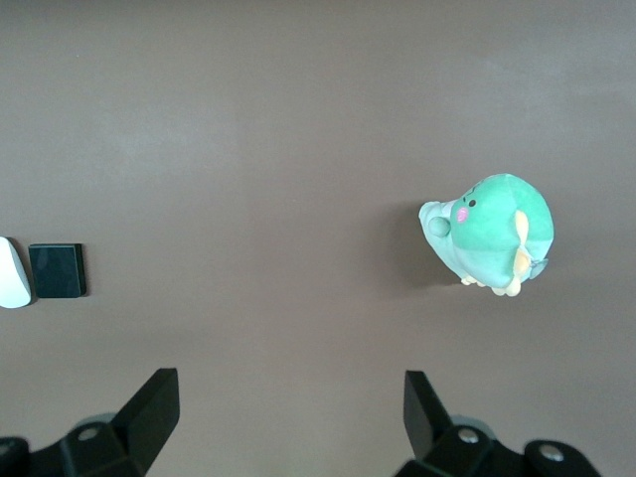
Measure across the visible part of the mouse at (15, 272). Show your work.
Real size ~ 9.2 cm
Edges: (15, 249), (15, 307)
Size in the image = 307 - 249 = 58 px
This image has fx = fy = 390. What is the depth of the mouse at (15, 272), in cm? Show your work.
Depth = focal length * real size / size in the image = 390 * 9.2 / 58 = 61.9 cm
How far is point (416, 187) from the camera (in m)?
0.56
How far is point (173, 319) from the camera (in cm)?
60.7
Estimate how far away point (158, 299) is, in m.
0.60
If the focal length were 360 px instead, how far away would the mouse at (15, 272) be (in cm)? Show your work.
Depth = focal length * real size / size in the image = 360 * 9.2 / 58 = 57.1 cm
